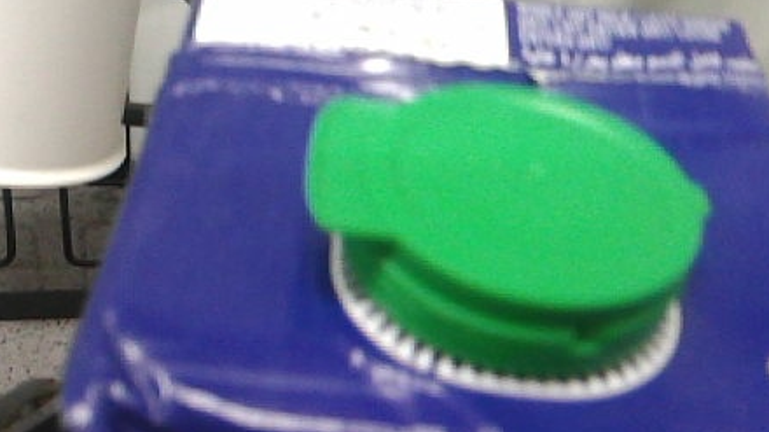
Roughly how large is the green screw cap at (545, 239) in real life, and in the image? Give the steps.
True size ≈ 3.2 cm
Opposite edges: (308, 164), (683, 283)
Apparent size = sqrt((683 - 308)^2 + (283 - 164)^2) = 393 px
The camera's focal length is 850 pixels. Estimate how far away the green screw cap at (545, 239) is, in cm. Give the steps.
Distance from the camera = focal length * true size / apparent size = 850 * 3.2 / 393 = 6.9 cm
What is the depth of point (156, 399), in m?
0.06
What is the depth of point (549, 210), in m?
0.07
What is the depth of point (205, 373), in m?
0.07
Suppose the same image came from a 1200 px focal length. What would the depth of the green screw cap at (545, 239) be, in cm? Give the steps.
Distance from the camera = focal length * true size / apparent size = 1200 * 3.2 / 393 = 9.8 cm
